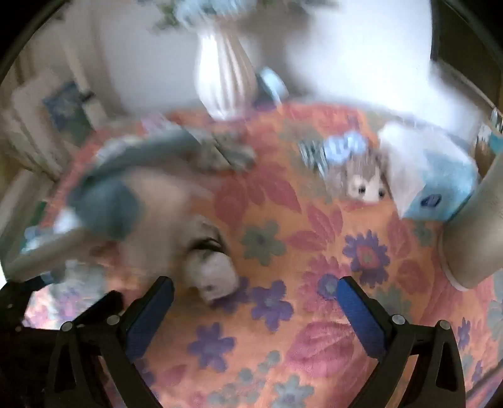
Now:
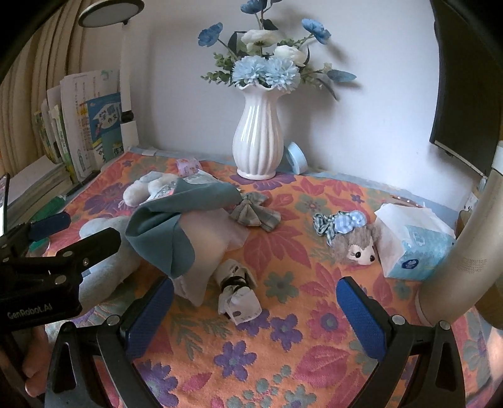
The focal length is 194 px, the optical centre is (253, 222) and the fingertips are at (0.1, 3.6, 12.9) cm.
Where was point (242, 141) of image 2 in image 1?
[203, 78]
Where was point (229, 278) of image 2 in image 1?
[196, 240]
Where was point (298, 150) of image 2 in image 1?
[273, 77]
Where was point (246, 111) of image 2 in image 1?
[200, 46]
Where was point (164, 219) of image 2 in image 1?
[107, 181]
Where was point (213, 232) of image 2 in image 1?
[168, 185]
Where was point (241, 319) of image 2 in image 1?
[214, 295]
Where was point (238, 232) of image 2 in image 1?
[201, 180]
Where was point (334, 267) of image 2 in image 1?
[332, 207]
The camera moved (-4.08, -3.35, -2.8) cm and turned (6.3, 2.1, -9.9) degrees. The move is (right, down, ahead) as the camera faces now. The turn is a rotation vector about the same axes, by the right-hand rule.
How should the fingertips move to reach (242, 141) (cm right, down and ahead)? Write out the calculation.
Match in image 1: (203, 78)
Lens distortion: too large to triangulate
Depth by eye ≈ 30.0 cm
Right of the camera ≈ -1.9 cm
Down from the camera ≈ -13.5 cm
Offset = (right, down, depth) - fingertips = (-1.9, -13.5, 30.0) - (0.1, 3.6, 12.9) = (-2.0, -17.1, 17.1) cm
Between the fingers? no
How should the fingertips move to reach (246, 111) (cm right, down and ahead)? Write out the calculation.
Match in image 1: (200, 46)
Lens distortion: too large to triangulate
Depth by eye ≈ 28.2 cm
Right of the camera ≈ -1.2 cm
Down from the camera ≈ -18.5 cm
Offset = (right, down, depth) - fingertips = (-1.2, -18.5, 28.2) - (0.1, 3.6, 12.9) = (-1.3, -22.1, 15.3) cm
Between the fingers? no
